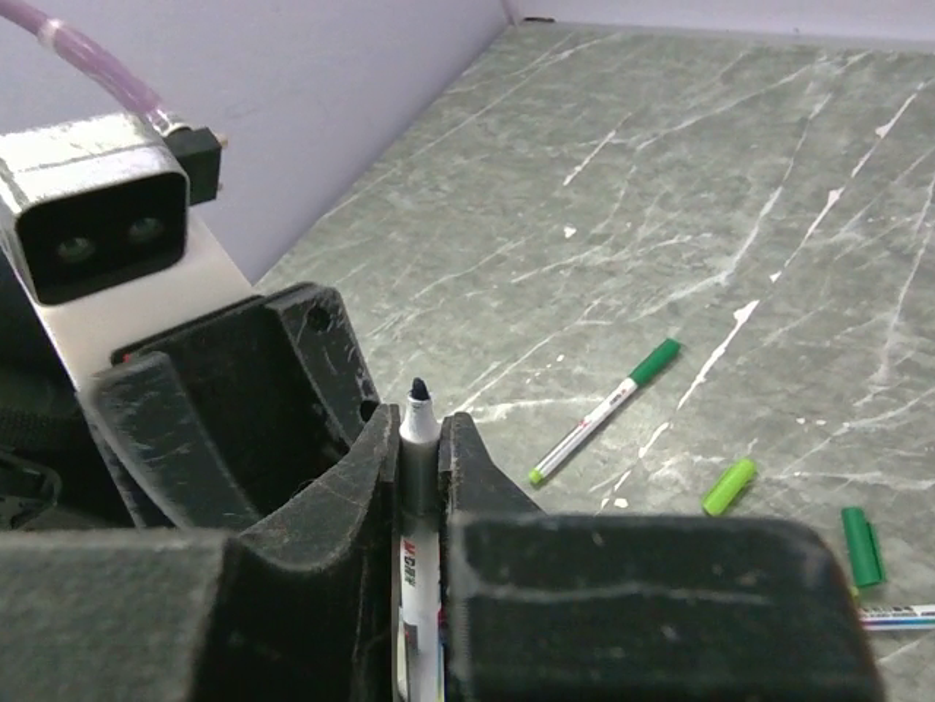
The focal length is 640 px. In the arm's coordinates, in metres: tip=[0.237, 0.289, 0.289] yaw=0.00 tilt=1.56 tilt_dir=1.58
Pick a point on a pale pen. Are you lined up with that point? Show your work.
Pale pen: at (417, 440)
Where the gripper would land if lowered vertically: (662, 679)
Gap right in the image ≈ 0.008 m, ignoring height (the point only appears left of the landing spot because of the viewpoint)
Gap up in the image ≈ -0.017 m, ignoring height (the point only appears above the landing spot because of the viewpoint)
Image right, in the arm's axes = (cos(yaw), sin(yaw)) = (cos(0.00), sin(0.00)) = (1.000, 0.000)
Image up, in the arm's axes = (-sin(yaw), cos(yaw)) = (0.000, 1.000)
Move = gap right × image right + gap up × image up = 0.008 × (1.000, 0.000) + (-0.017) × (0.000, 1.000) = (0.008, -0.017) m
Goal = tip + move = (0.237, 0.289) + (0.008, -0.017) = (0.245, 0.272) m
Distance to move = √(0.008² + (-0.017)²) = 0.019 m
Lined up (within 0.02 m)? 0.019 < 0.02, so yes
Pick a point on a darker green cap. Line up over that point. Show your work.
Darker green cap: at (859, 546)
Where the gripper would land if lowered vertically: (662, 679)
Gap right in the image ≈ 0.116 m
Gap up in the image ≈ 0.052 m
Image right, in the arm's axes = (cos(yaw), sin(yaw)) = (cos(0.00), sin(0.00)) = (1.000, 0.000)
Image up, in the arm's axes = (-sin(yaw), cos(yaw)) = (0.000, 1.000)
Move = gap right × image right + gap up × image up = 0.116 × (1.000, 0.000) + 0.052 × (0.000, 1.000) = (0.116, 0.052) m
Goal = tip + move = (0.237, 0.289) + (0.116, 0.052) = (0.353, 0.341) m
Distance to move = √(0.116² + 0.052²) = 0.127 m
Already lined up (within 0.02 m)? 0.127 ≥ 0.02, so no
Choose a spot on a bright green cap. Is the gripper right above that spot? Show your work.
Bright green cap: at (728, 487)
Where the gripper would land if lowered vertically: (662, 679)
Gap right in the image ≈ 0.061 m
Gap up in the image ≈ 0.097 m
Image right, in the arm's axes = (cos(yaw), sin(yaw)) = (cos(0.00), sin(0.00)) = (1.000, 0.000)
Image up, in the arm's axes = (-sin(yaw), cos(yaw)) = (0.000, 1.000)
Move = gap right × image right + gap up × image up = 0.061 × (1.000, 0.000) + 0.097 × (0.000, 1.000) = (0.061, 0.097) m
Goal = tip + move = (0.237, 0.289) + (0.061, 0.097) = (0.298, 0.386) m
Distance to move = √(0.061² + 0.097²) = 0.115 m
Lined up (within 0.02 m)? 0.115 ≥ 0.02, so no
